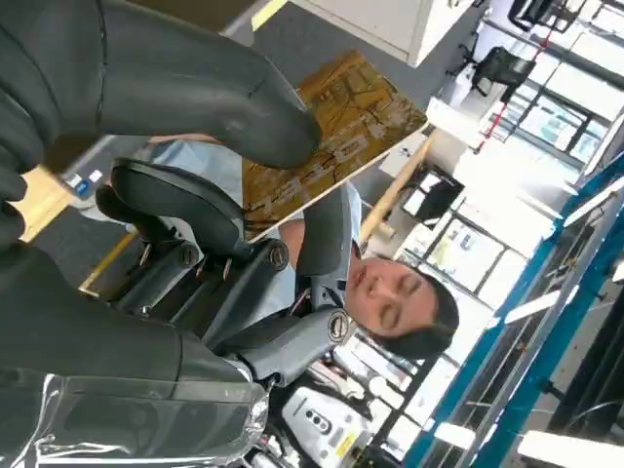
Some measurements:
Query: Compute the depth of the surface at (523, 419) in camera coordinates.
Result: 343.5 cm
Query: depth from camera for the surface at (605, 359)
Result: 301.0 cm
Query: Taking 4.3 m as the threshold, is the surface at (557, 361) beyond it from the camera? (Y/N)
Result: N
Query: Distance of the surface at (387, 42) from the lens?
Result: 62.6 cm
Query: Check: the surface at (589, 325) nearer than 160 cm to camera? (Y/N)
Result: N
